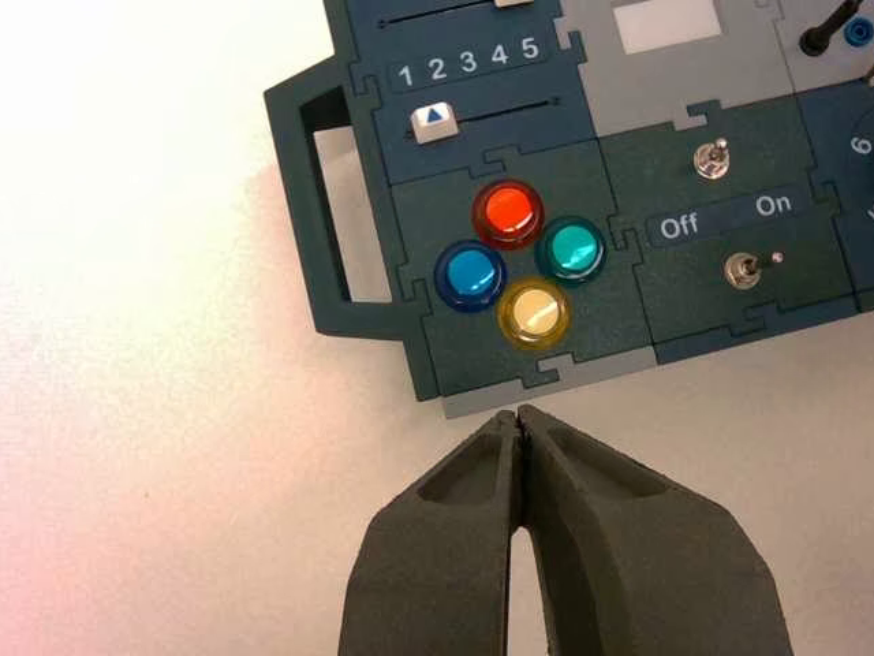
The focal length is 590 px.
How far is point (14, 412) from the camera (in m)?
0.30
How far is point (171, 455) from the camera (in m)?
0.30
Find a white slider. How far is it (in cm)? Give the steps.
Location: (432, 123)
Opposite edges: (412, 128), (456, 116)
Size in pixels = √((456 - 412)² + (128 - 116)²) = 46 px
Physical size ≈ 2.0 cm
Depth = focal length × physical size / size in pixels = 590 × 2.0 / 46 = 25.7 cm
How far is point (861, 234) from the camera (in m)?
0.28
